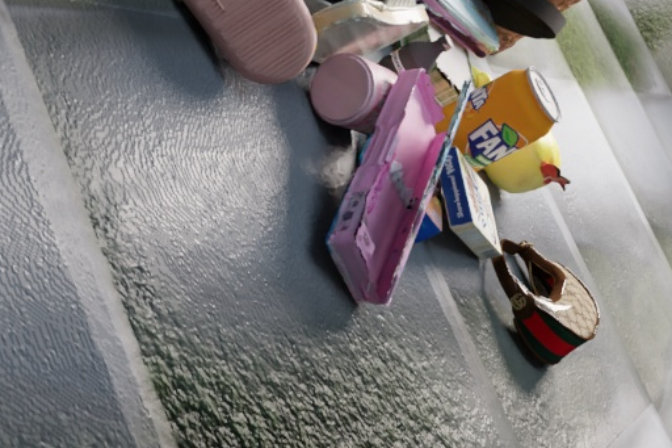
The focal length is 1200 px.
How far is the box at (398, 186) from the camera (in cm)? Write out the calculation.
Endpoints: (433, 87), (349, 292)
True size ≈ 19.1 cm
Size in the image = sqrt((433 - 349)^2 + (292 - 87)^2) = 222 px
Depth = focal length * true size / size in the image = 1200 * 19.1 / 222 = 103.2 cm
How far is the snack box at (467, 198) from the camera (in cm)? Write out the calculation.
Endpoints: (455, 150), (480, 258)
True size ≈ 11.3 cm
Size in the image = sqrt((480 - 455)^2 + (258 - 150)^2) = 111 px
Depth = focal length * true size / size in the image = 1200 * 11.3 / 111 = 122.2 cm
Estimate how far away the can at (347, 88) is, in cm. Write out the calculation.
Endpoints: (314, 73), (382, 106)
True size ≈ 7.0 cm
Size in the image = sqrt((382 - 314)^2 + (106 - 73)^2) = 76 px
Depth = focal length * true size / size in the image = 1200 * 7.0 / 76 = 110.5 cm
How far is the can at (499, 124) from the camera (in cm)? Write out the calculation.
Endpoints: (439, 128), (551, 88)
True size ≈ 12.8 cm
Size in the image = sqrt((551 - 439)^2 + (128 - 88)^2) = 119 px
Depth = focal length * true size / size in the image = 1200 * 12.8 / 119 = 129.1 cm
